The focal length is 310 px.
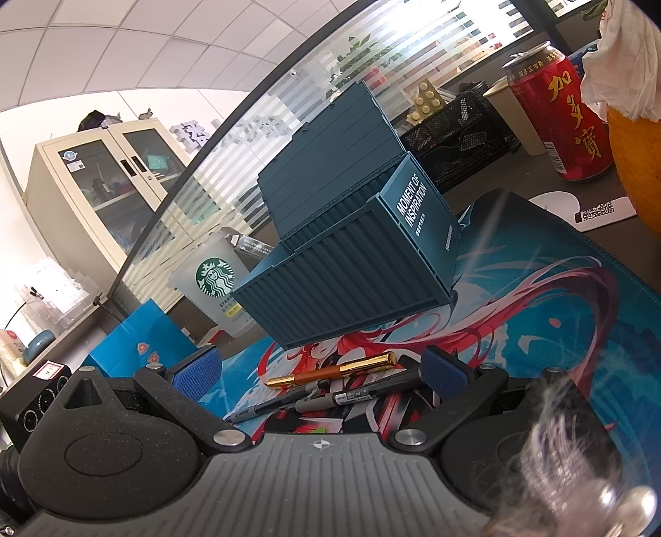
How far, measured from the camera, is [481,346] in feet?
0.510

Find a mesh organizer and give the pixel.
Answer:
(459, 141)

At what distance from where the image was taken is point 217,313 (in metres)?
0.555

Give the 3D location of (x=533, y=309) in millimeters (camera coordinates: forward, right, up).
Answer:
(144, 121, -19)

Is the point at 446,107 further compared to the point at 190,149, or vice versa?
the point at 190,149

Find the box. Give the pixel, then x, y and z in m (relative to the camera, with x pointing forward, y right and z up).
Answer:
[351, 269], at (0.233, 0.024, 0.005)

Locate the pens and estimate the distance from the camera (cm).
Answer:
[331, 393], 20.5 cm

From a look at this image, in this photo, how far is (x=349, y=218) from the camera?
20.5cm

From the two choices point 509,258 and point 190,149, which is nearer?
point 509,258

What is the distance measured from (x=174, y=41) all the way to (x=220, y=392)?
2860 mm

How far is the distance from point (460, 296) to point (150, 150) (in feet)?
5.603

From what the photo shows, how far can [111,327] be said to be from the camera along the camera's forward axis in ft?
3.530

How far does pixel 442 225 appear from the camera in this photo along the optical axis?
251mm

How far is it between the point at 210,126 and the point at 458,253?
9.947 feet

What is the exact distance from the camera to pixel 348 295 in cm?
25.2

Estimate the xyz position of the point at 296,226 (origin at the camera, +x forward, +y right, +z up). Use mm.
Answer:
(379, -29, 61)

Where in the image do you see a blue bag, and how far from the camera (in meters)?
(141, 339), 0.619 meters

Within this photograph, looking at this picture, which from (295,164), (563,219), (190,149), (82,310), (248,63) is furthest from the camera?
(248,63)

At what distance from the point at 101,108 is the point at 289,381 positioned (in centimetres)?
261.4

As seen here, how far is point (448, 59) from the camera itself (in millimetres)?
402

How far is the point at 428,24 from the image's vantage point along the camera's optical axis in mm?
376
